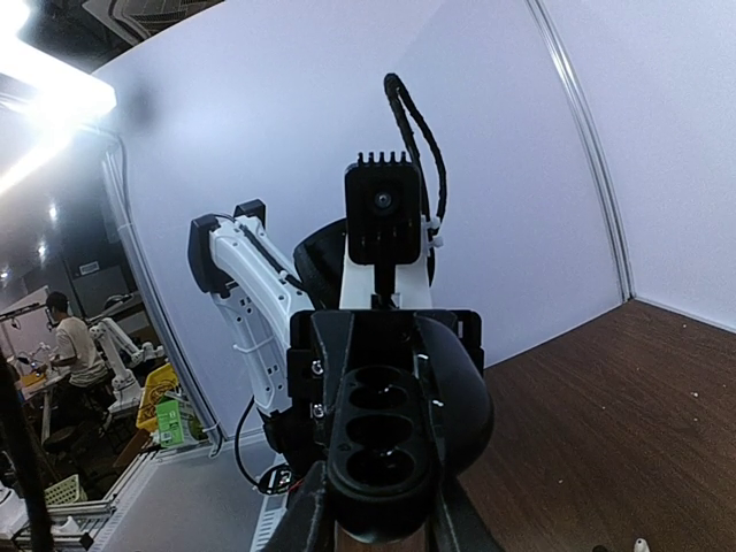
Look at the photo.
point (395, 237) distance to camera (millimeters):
196
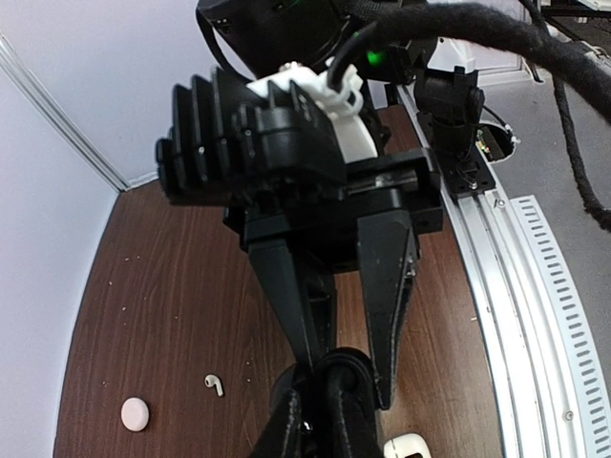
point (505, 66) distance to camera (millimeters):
523
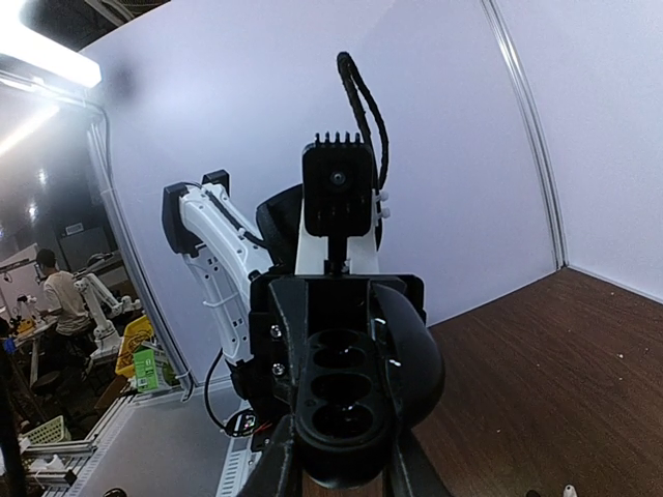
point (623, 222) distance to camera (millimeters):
547
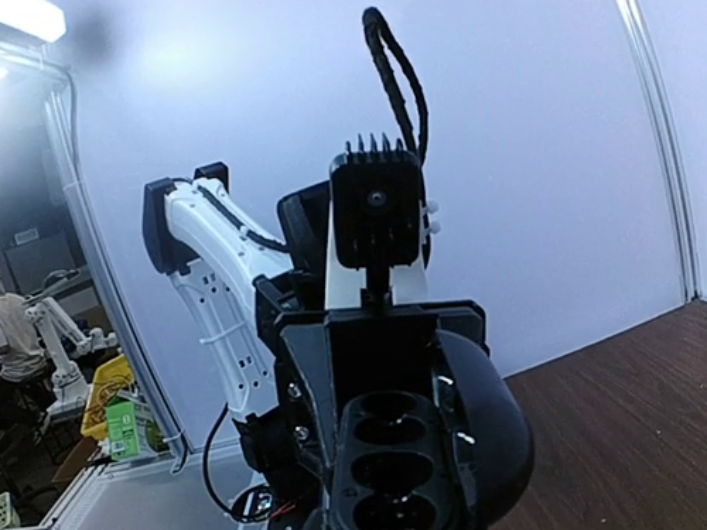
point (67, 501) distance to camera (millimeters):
744
